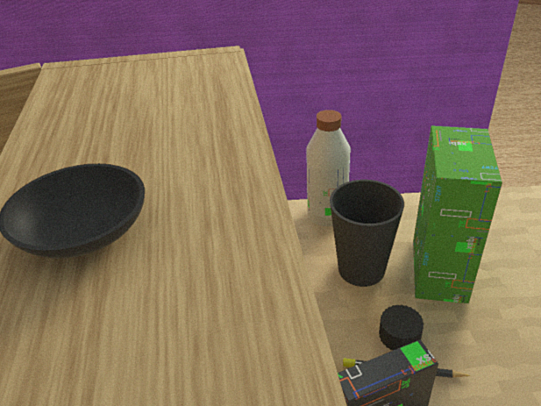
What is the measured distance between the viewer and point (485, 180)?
0.461 metres

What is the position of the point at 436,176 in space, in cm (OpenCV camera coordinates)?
(15.6, -2.5, 47.0)

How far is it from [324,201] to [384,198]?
0.096 m

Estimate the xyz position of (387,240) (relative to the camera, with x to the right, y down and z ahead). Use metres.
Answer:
(0.126, 0.041, 0.542)

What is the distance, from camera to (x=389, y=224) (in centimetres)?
52.4

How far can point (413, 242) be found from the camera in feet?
2.098

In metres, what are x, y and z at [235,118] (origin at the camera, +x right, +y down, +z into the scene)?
(-0.029, -0.071, 0.435)

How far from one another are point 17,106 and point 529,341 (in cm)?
58.7

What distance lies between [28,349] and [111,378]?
0.049 meters

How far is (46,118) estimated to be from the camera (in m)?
0.451

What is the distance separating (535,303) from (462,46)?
560mm

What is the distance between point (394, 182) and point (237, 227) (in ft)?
2.820

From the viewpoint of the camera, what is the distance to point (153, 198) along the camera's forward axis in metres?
0.354

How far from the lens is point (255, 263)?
0.981 ft

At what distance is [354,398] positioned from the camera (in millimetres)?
398

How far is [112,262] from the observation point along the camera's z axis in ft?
1.007

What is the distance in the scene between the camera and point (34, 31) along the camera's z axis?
911 mm
